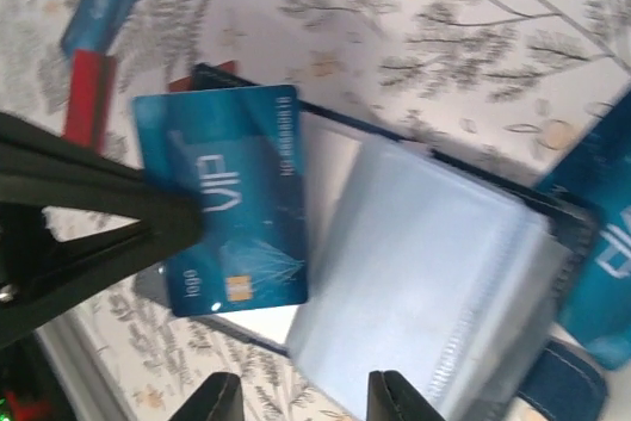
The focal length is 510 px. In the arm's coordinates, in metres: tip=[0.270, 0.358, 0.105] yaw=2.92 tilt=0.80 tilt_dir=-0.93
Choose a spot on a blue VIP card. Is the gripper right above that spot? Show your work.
Blue VIP card: pixel (220, 134)
Where the gripper would land: (475, 334)
Gap right in the picture ~ -0.065 m
Gap up in the picture ~ 0.063 m
Picture right, in the arm's axes = (cos(yaw), sin(yaw)) = (cos(2.92), sin(2.92)) = (-0.976, 0.220)
Picture up, in the arm's axes = (-sin(yaw), cos(yaw)) = (-0.220, -0.976)
Move = gap right * picture right + gap up * picture up = -0.065 * (-0.976, 0.220) + 0.063 * (-0.220, -0.976) = (0.050, -0.076) m
Target = tip + move = (0.270, 0.358) + (0.050, -0.076) = (0.320, 0.282) m
Length of the move = sqrt(0.050**2 + (-0.076)**2) = 0.091 m
Lined up (within 0.02 m)? 0.091 >= 0.02, so no
